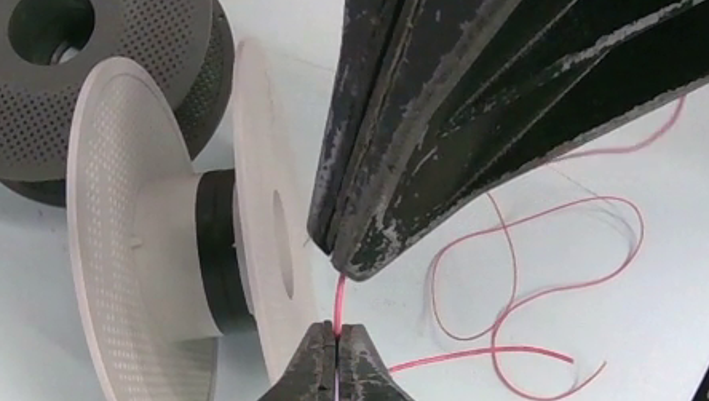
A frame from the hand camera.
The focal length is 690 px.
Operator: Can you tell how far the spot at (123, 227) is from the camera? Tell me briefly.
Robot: 295 millimetres.
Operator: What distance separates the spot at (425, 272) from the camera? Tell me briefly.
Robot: Roughly 434 millimetres from the viewpoint.
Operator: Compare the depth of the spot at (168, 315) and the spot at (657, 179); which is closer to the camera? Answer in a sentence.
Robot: The spot at (168, 315) is the nearer one.
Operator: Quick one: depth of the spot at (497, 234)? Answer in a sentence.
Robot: I'd estimate 438 millimetres.
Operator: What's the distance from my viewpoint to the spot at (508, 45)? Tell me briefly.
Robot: Depth: 108 millimetres.
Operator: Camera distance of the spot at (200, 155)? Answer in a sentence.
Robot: It's about 466 millimetres away.
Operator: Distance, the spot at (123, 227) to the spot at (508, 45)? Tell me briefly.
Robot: Roughly 227 millimetres.
